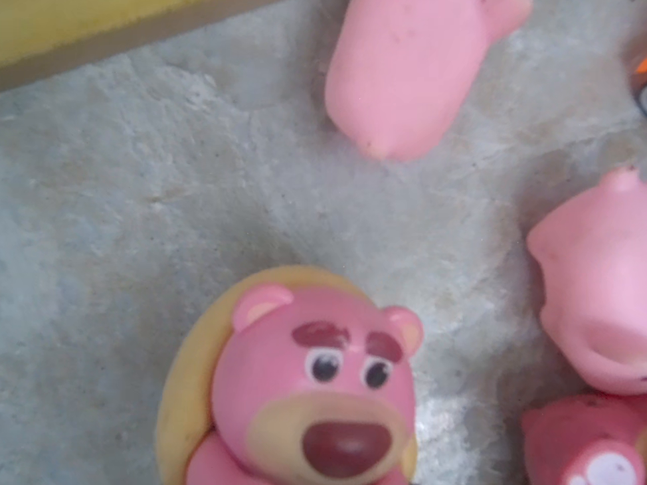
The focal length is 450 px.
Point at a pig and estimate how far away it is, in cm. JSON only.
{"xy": [429, 9], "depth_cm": 8.7}
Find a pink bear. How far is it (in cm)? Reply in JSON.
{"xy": [592, 436], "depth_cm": 9.1}
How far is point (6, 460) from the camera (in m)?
0.109
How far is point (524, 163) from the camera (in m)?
0.115
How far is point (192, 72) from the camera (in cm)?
10.9
